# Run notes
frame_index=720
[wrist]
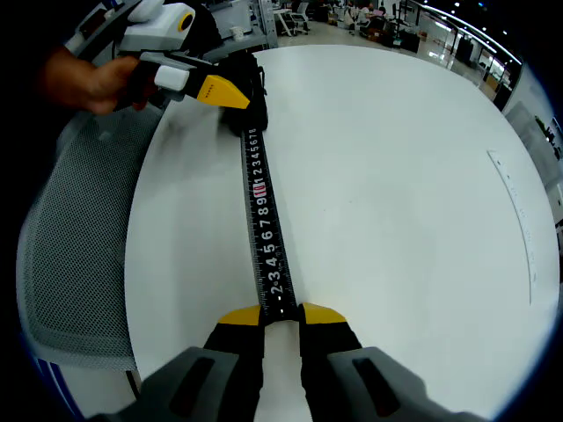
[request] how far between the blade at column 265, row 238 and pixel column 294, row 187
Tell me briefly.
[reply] ~5.9 centimeters
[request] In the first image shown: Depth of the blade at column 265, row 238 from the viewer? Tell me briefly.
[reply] Roughly 13.1 centimeters.
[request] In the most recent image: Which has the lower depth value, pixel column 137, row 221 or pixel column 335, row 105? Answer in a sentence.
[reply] It looks like pixel column 137, row 221 is nearer.
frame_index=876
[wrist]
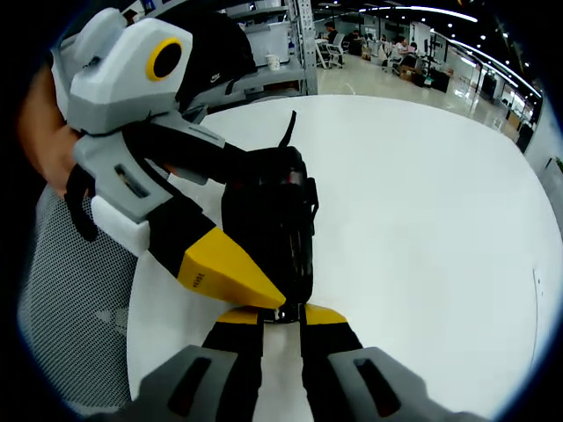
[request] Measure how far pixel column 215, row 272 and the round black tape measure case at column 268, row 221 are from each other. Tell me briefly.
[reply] Around 3.5 centimeters, point to point.
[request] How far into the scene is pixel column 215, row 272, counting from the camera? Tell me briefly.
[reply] Approximately 6.4 centimeters.
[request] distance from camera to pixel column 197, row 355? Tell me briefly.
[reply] Estimated at 5.0 centimeters.
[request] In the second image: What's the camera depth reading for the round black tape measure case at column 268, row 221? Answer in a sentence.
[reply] It's roughly 8.7 centimeters from the lens.
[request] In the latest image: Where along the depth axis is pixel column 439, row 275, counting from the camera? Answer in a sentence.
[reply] That's 12.0 centimeters.
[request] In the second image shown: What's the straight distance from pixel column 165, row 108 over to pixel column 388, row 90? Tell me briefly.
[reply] Roughly 345.1 centimeters in a straight line.
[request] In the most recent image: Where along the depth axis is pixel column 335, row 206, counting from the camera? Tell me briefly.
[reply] Roughly 17.6 centimeters from the viewpoint.
